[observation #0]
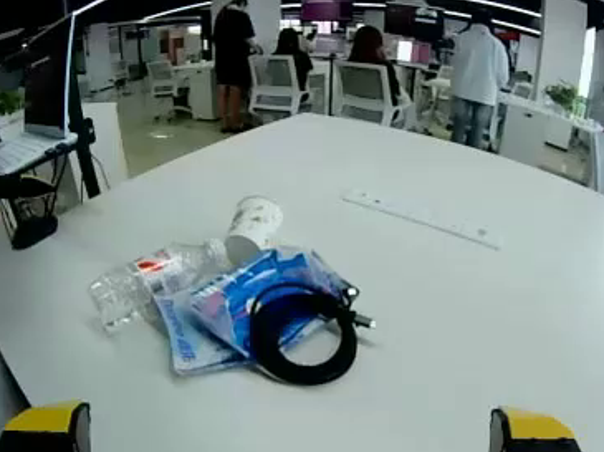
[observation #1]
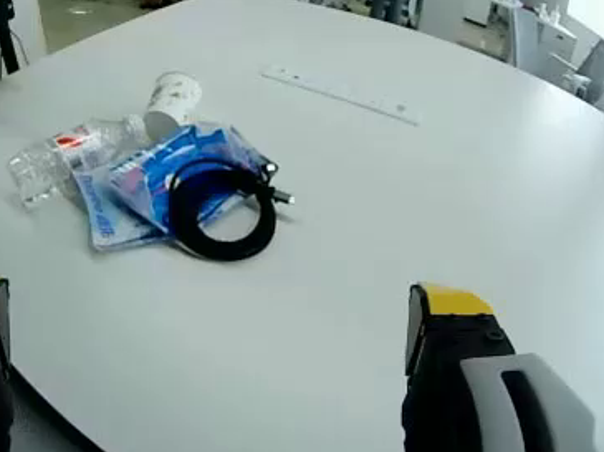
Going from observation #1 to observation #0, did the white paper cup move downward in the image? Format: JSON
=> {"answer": "yes"}
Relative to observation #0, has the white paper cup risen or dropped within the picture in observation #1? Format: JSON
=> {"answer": "risen"}
